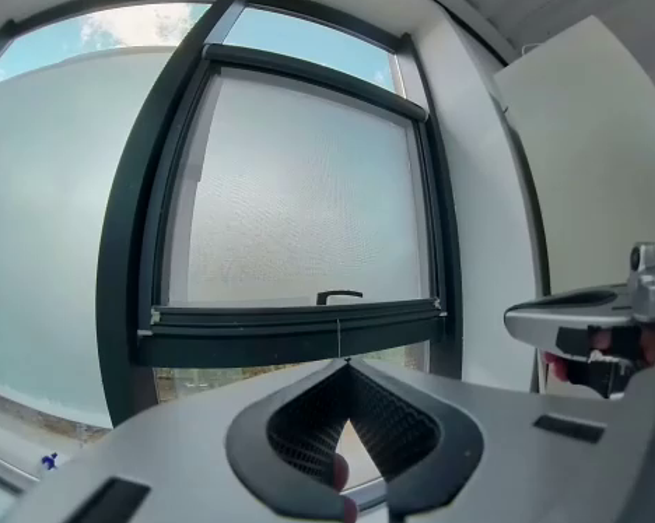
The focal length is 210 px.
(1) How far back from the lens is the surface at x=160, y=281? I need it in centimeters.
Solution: 41.0 centimeters
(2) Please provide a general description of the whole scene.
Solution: The photo shows a dark-framed window with frosted panes, and blue sky with some cloud is visible above them. A grey gripper with dark, textured jaws occupies the foreground, and part of a similar device with fingers beside it appears on the right. Pale walls surround the window on the right-hand side.
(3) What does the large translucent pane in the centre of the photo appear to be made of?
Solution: It appears to be made of frosted or textured glass.
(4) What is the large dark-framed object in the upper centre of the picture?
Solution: A window
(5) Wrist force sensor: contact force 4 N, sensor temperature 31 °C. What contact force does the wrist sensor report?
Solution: The wrist sensor reports a contact force of 4 N.
